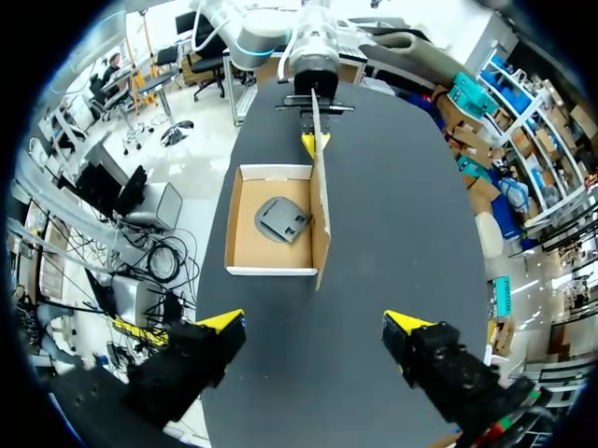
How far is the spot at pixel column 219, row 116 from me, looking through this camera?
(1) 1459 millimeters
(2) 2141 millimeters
(1)
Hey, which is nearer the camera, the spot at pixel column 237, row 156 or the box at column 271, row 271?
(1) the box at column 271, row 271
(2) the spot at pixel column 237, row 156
(1)
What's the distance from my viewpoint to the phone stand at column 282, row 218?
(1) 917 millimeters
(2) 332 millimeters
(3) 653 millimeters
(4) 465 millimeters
(2)
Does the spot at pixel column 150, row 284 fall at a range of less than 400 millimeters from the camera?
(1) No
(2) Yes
(1)
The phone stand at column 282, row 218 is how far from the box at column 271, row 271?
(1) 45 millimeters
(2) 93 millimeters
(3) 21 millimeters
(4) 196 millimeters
(2)
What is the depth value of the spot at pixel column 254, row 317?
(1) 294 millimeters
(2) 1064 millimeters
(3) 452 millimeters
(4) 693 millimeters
(1)
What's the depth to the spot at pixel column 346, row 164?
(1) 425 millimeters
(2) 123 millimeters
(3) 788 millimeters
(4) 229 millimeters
(1)
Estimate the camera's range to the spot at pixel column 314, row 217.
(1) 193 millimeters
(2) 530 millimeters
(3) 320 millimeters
(3)
